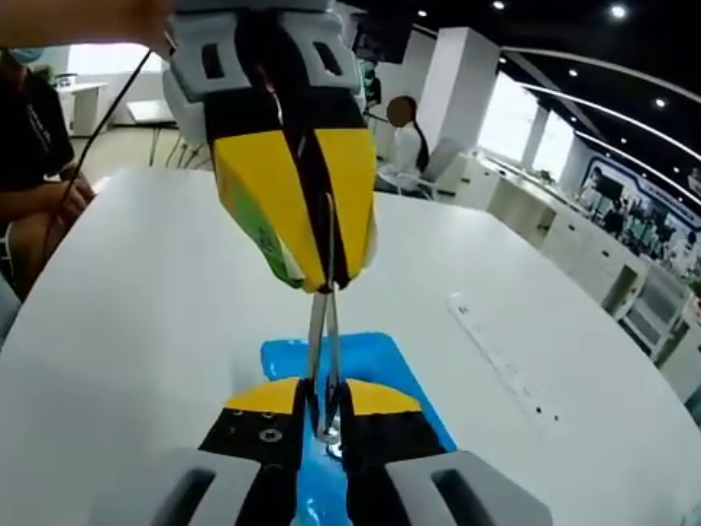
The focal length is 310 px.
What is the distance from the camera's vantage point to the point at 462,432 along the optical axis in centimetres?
26.5

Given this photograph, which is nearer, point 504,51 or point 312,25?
point 312,25

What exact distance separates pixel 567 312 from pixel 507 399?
0.394m

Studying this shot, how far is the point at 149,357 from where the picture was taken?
0.752ft

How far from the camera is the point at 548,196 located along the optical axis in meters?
2.892

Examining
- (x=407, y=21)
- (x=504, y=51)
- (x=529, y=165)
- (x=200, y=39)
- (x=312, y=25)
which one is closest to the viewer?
(x=200, y=39)

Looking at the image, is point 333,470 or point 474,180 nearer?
point 333,470

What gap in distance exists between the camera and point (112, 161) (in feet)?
7.011

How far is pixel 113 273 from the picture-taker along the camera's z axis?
0.290m

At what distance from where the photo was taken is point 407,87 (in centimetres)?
400.8

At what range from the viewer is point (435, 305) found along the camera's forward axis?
45.0cm

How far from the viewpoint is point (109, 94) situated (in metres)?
2.670

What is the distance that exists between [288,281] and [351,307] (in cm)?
30.9

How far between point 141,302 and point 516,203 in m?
3.321

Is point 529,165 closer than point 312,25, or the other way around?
point 312,25

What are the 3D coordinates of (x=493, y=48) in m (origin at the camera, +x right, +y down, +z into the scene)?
(2.138, -2.991, 3.240)

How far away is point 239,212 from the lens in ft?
0.279

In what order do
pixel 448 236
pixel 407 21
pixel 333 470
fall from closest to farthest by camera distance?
pixel 333 470, pixel 448 236, pixel 407 21

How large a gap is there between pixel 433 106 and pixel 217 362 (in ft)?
14.659

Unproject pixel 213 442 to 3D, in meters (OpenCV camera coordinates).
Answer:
(-0.033, 0.046, 0.062)

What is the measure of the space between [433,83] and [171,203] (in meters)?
4.425

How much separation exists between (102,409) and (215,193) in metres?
0.470

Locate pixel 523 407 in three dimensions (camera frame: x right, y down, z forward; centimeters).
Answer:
(21.9, 18.3, 30.8)
